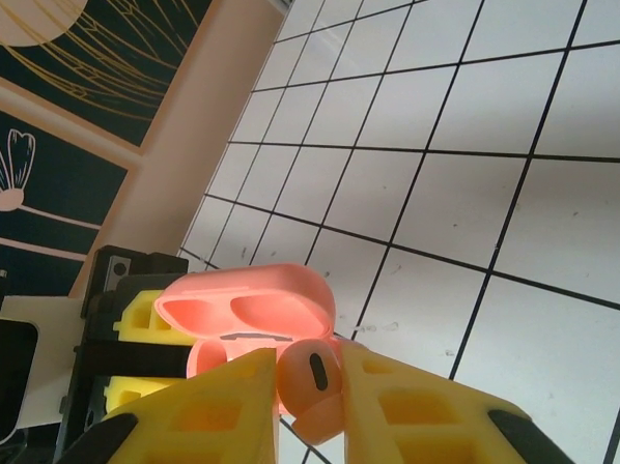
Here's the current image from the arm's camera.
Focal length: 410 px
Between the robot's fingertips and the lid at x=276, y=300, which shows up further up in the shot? The lid at x=276, y=300.
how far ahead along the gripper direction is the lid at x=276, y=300 0.7 inches.
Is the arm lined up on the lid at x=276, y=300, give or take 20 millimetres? yes
